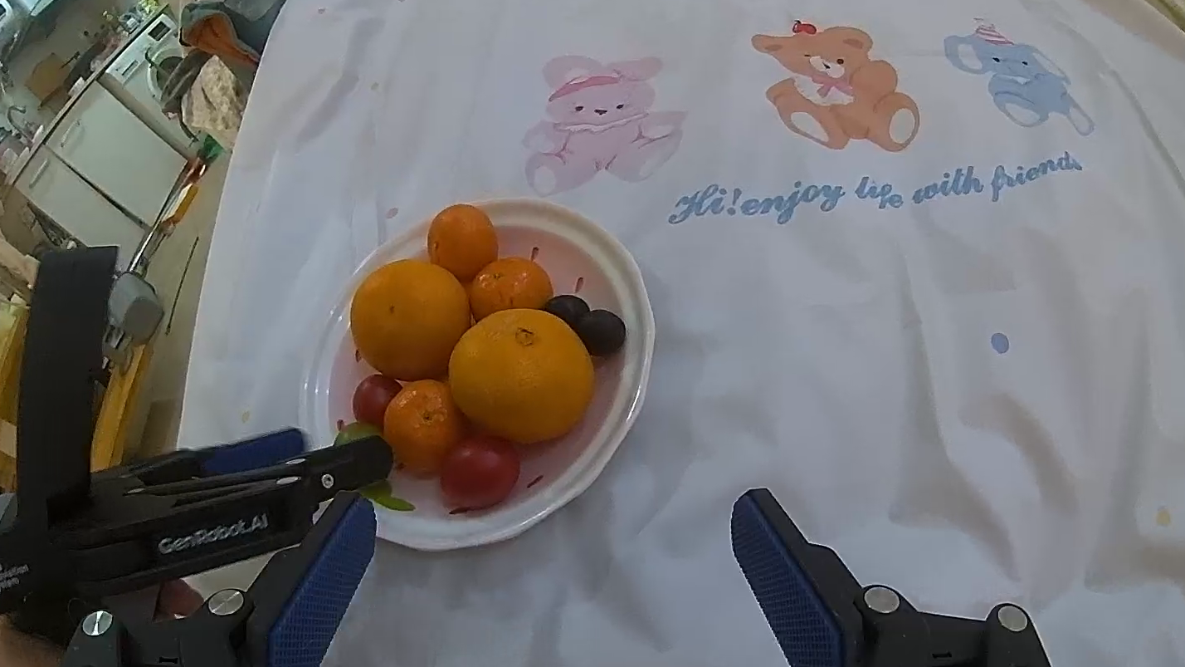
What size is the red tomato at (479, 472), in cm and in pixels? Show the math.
True span ≈ 3.5 cm
Edge pixels: (441, 472), (519, 472)
Span in the image = 519 - 441 = 78 px
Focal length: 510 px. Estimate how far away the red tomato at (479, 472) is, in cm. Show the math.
Depth = focal length * true span / span in the image = 510 * 3.5 / 78 = 22.9 cm
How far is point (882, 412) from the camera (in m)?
0.18
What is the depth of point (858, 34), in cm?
27.0
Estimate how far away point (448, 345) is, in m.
0.25
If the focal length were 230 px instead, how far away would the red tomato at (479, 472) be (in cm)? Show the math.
Depth = focal length * true span / span in the image = 230 * 3.5 / 78 = 10.3 cm
